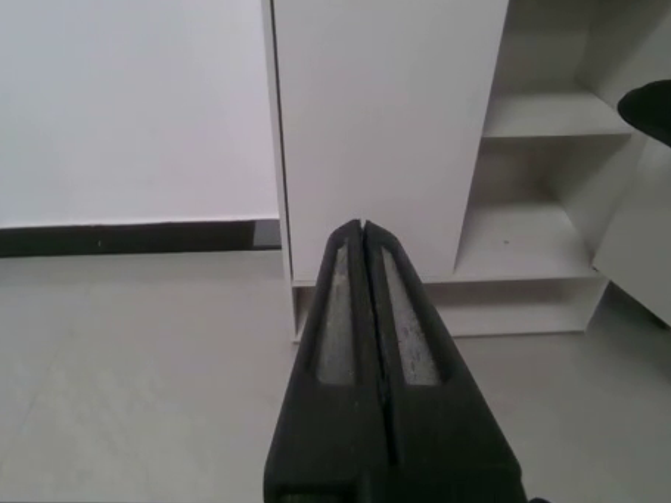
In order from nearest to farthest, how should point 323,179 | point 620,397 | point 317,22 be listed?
point 317,22 → point 323,179 → point 620,397

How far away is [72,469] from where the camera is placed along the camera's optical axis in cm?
52.7

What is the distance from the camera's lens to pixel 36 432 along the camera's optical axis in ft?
1.837

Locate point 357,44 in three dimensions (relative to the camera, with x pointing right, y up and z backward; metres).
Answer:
(0.018, 0.180, -0.422)

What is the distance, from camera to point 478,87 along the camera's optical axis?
0.456m

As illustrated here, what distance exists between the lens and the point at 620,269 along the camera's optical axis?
1.918 feet

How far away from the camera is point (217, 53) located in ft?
2.060

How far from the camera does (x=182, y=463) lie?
53.7 centimetres

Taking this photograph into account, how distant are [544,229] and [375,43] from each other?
391 millimetres

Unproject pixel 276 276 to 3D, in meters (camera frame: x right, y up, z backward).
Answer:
(-0.097, -0.040, -0.767)

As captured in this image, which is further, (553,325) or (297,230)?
(553,325)

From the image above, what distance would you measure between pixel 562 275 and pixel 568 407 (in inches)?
6.61

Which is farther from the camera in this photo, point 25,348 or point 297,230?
point 25,348

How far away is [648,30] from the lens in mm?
517

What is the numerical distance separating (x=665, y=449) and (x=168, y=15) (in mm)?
800

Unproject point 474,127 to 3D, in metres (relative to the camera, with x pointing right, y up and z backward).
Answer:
(0.136, 0.122, -0.481)

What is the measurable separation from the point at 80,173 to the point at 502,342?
67.0cm

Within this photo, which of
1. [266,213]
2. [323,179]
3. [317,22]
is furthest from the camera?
[266,213]

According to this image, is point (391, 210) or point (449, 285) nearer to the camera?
point (391, 210)

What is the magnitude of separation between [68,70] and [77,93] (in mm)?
32

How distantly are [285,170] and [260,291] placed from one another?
11.62 inches

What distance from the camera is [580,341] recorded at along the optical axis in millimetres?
691

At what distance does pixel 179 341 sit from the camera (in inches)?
26.32
